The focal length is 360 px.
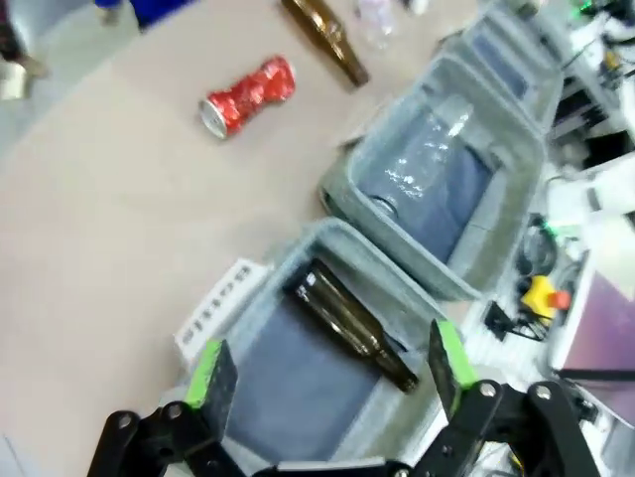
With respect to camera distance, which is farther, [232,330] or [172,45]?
[172,45]

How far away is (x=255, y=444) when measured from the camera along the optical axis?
13.85 inches

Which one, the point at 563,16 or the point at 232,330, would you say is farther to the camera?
the point at 563,16

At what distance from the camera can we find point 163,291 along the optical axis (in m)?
0.355

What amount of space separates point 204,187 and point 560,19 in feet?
6.155

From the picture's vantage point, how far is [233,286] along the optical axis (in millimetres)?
340

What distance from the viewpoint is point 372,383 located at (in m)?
0.412

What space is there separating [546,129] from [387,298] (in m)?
0.428

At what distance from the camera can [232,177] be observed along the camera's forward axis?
0.403 metres

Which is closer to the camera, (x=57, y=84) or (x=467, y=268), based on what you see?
(x=467, y=268)

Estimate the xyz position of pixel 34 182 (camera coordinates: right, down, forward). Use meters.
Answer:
(-0.325, -0.070, 0.319)

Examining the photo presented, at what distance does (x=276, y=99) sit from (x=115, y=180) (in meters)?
0.213

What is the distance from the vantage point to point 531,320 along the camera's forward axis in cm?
67.2

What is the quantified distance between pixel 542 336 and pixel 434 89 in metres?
0.496

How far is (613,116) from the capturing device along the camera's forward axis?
1300 millimetres

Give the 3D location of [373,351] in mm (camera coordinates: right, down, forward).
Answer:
(61, 116, 375)

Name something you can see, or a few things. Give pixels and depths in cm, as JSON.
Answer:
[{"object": "Bottle bin", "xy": [277, 273], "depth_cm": 32.1}]

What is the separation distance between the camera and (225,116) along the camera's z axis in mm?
365
